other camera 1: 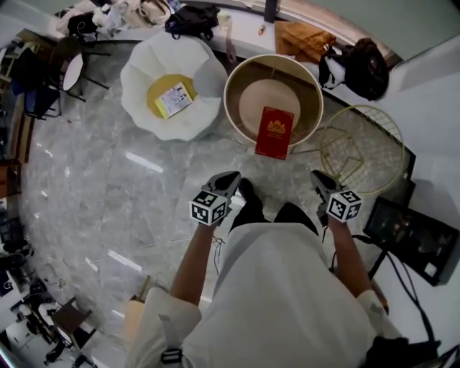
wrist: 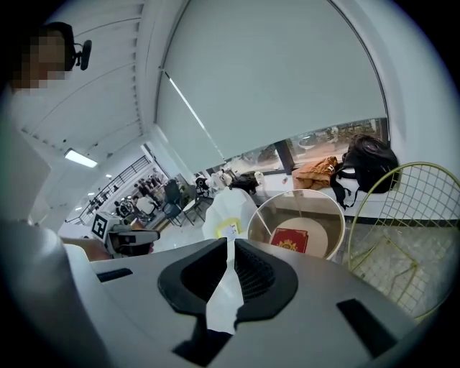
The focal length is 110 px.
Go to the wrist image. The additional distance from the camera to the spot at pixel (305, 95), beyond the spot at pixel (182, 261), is 0.5 m.
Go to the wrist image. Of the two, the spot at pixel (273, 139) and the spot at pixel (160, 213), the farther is the spot at pixel (160, 213).
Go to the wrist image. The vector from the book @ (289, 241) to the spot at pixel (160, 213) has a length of 4.4 m.
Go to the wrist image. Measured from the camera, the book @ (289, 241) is 0.5 m away.
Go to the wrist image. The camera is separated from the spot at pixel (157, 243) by 2.3 m.
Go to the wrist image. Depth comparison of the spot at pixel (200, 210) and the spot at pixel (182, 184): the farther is the spot at pixel (182, 184).
